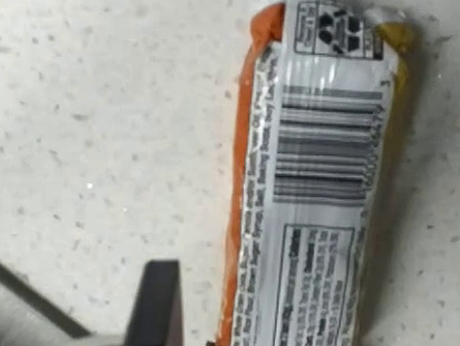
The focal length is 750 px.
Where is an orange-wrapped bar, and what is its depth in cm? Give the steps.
Pixel: (310, 199)
Opposite edges: (232, 166), (383, 197)
Size in the image = sqrt((383 - 232)^2 + (197 - 166)^2) = 154 px
Actual size: about 4.1 cm
Distance from the camera = focal length * actual size / size in the image = 750 * 4.1 / 154 = 20.0 cm
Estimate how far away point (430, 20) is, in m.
0.202
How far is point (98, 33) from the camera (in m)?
0.209
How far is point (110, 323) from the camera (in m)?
0.254
